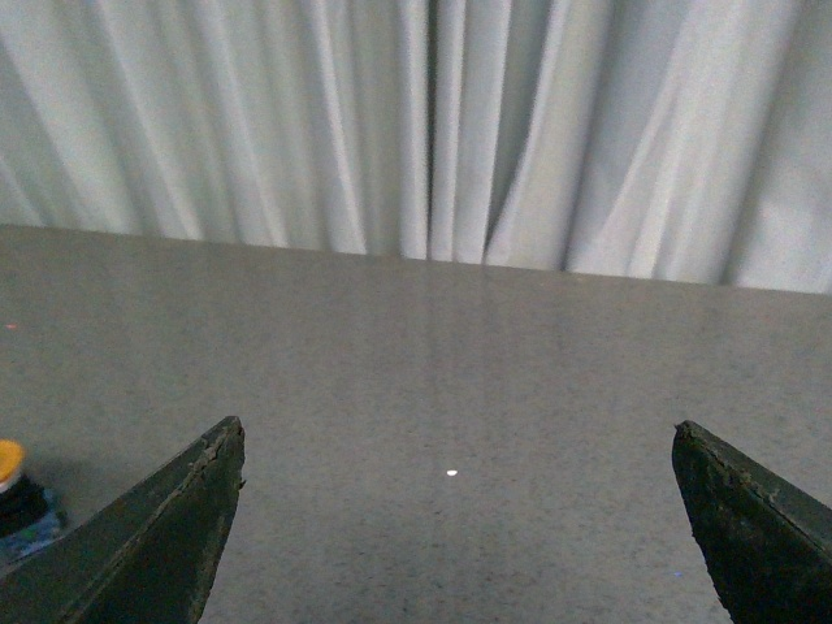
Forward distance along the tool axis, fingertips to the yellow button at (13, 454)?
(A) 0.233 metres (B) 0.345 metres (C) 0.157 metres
(C)

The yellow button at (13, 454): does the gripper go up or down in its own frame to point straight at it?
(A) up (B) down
(B)

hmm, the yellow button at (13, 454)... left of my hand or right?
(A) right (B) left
(B)

